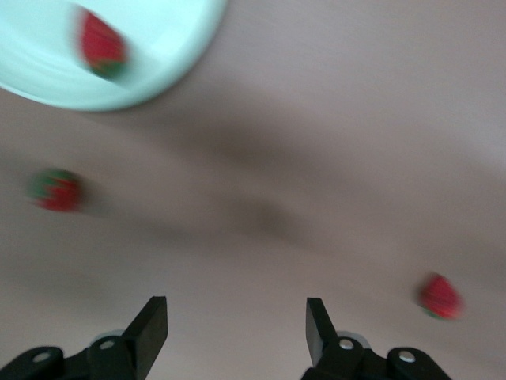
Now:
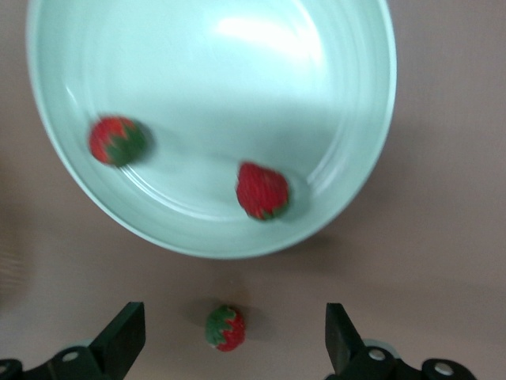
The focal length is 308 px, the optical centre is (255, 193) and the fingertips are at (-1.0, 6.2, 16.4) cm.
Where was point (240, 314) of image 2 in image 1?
[77, 181]
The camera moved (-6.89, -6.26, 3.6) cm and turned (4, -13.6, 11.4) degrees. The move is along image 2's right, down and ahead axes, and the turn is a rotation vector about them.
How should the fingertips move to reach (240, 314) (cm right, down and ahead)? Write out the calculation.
Match in image 1: (77, 181)
Lens distortion: small
Corrected for the turn = (77, 181) rotated by (-4, 13.6, -11.4) degrees = (166, 228)
Shift in y = 228 - 314 = -86 px
Pixels from centre = 228 - 193 = 35 px
Depth = (focal length × move down - pixels from centre × move ahead) / shift = (308 × (-6.26) - 35 × 3.6) / (-86) = (-1928.08 - 126) / (-86) = -2054.08 / (-86) = 23.9 cm
Right of the camera = (x - centre x) × depth / focal length = (240 - 255) × 23.9 / 308 = -1.2 cm
Down from the camera = (y - centre y) × depth / focal length = (314 - 193) × 23.9 / 308 = 9.4 cm
From the fingertips = (right, down, depth) - fingertips = (-1.2, 9.4, 23.9) - (-1.0, 6.2, 16.4) = (-0.2, 3.2, 7.5) cm
Between the fingers? no
